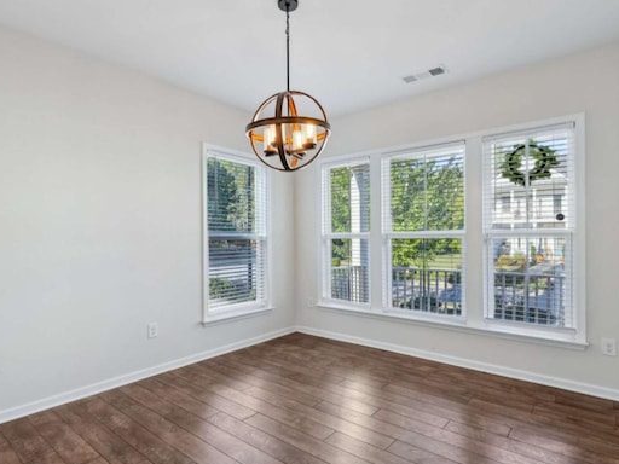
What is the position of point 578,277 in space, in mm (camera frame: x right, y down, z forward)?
(2163, 367, 3201)

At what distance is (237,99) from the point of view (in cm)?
412

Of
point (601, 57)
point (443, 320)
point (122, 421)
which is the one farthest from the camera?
point (443, 320)

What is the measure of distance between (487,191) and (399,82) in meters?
1.32

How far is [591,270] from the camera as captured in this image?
10.3 ft

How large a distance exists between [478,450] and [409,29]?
2.81 meters

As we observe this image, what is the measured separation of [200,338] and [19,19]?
3.03 m

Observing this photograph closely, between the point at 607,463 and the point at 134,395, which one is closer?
the point at 607,463

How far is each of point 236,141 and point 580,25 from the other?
317cm

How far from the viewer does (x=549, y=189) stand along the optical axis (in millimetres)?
3354

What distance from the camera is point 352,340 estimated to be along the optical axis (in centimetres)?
460

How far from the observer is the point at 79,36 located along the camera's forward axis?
282cm

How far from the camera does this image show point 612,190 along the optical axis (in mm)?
3075

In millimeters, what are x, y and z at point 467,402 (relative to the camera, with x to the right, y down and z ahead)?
(1199, 1306, 2978)

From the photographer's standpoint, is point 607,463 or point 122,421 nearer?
point 607,463

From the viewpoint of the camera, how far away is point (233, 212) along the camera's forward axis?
4338 millimetres

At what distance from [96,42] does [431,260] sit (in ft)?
11.7

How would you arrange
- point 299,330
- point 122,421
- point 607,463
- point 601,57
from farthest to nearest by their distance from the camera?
point 299,330
point 601,57
point 122,421
point 607,463

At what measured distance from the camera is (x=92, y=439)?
7.82 ft

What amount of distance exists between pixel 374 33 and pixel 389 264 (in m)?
2.39

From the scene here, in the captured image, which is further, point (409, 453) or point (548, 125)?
point (548, 125)

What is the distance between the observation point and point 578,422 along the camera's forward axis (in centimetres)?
268

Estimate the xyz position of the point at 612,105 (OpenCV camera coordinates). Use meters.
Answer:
(2.32, -0.97, 3.08)
